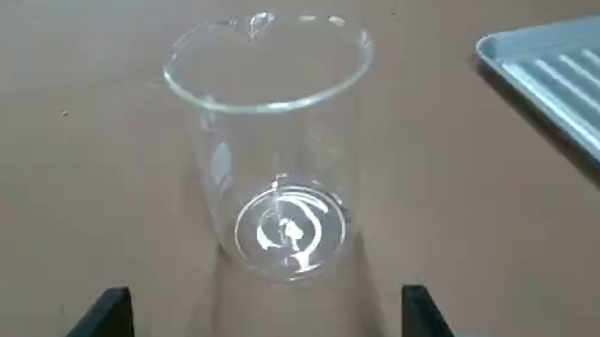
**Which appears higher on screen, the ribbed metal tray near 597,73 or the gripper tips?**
The ribbed metal tray near 597,73.

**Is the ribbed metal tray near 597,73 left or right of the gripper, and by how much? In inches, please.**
Right 8.6 in.

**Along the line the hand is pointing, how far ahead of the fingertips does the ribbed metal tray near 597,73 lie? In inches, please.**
6.7 in.

